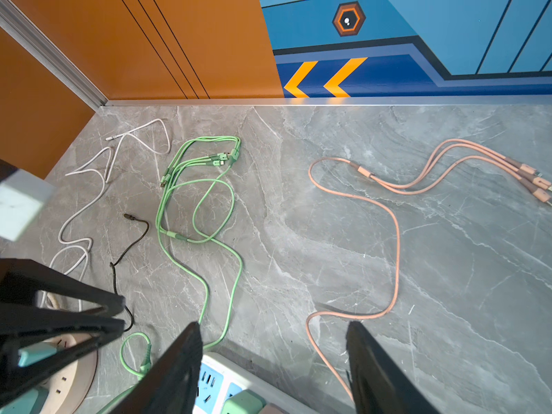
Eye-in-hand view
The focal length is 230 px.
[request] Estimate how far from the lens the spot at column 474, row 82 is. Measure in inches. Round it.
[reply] 14
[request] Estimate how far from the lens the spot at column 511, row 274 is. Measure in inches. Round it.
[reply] 10
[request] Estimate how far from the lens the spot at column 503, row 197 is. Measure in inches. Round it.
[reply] 11
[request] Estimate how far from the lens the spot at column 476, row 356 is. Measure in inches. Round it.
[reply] 9
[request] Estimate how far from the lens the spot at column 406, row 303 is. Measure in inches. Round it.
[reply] 10
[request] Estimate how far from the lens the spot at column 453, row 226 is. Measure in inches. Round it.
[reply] 11
